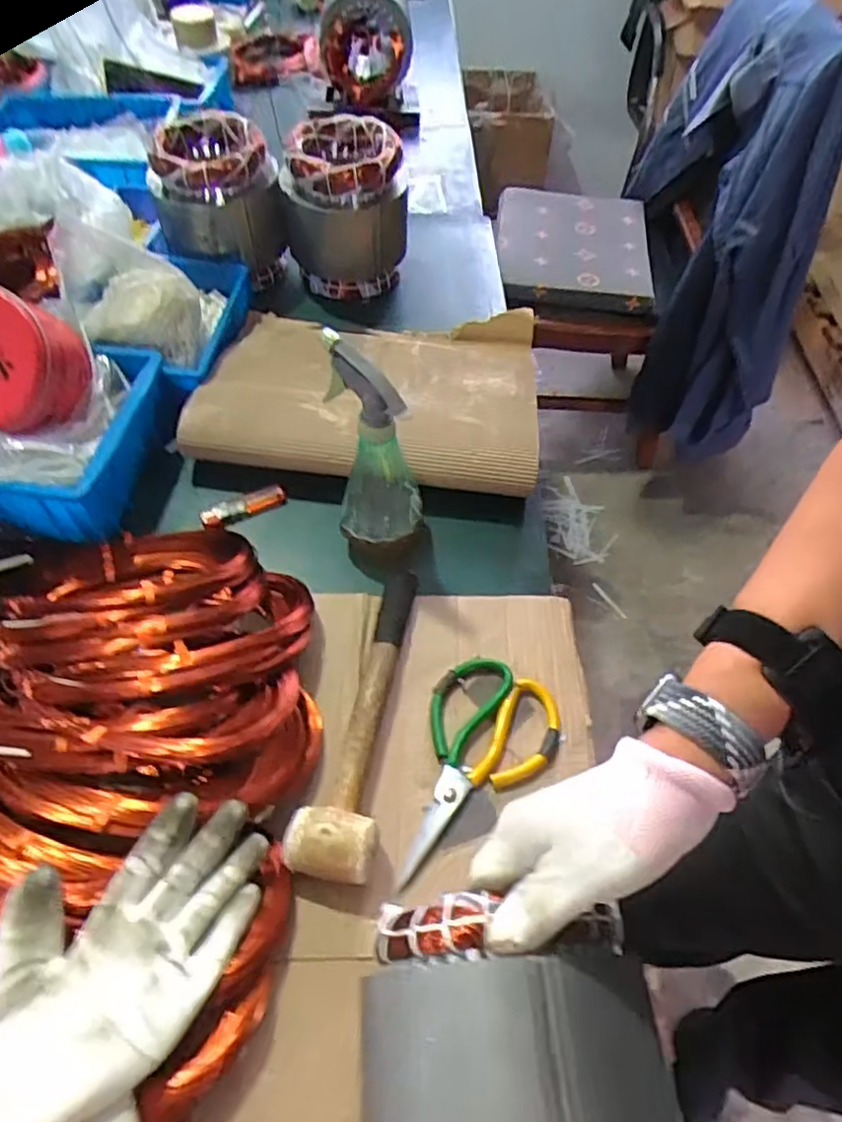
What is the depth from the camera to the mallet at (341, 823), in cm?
51.7
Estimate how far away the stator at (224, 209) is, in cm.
79.2
